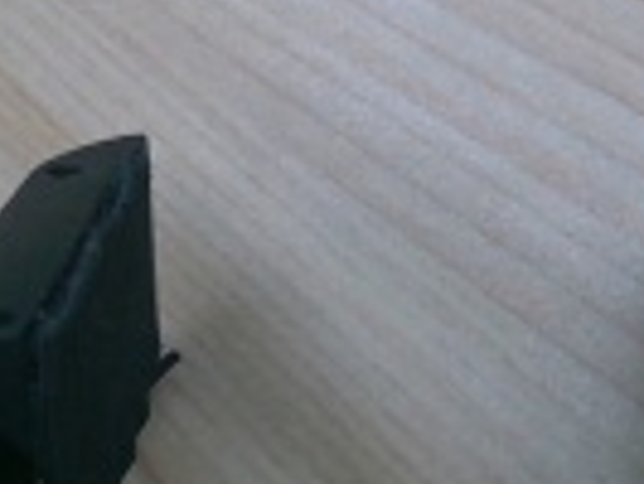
Range to the spot at pixel 200,12 (cm)? No need to be exact.
Answer:
13
Depth to the spot at pixel 99,389, please. Answer in cm. No need to be exact.
Answer:
8
What's the range from the camera to the spot at pixel 375,21 (cm)? No need to be exact.
Answer:
13
farther from camera: the spot at pixel 627,94 or the spot at pixel 147,273?
Answer:
spot at pixel 627,94
What distance is the spot at pixel 578,258 from the camera at (cm)? No need to be exact.
Answer:
11
Report the depth value at the spot at pixel 336,89. Answer in cm. No need to be exact.
Answer:
12
